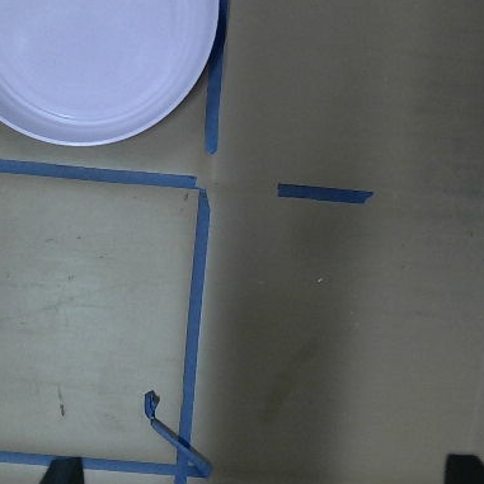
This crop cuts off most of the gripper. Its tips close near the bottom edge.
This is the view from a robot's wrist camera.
1. how far do the fingers have to go forward to get to the plate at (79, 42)
I need it in centimeters.
30
2. Does the plate lie on the left-hand or right-hand side of the gripper?
left
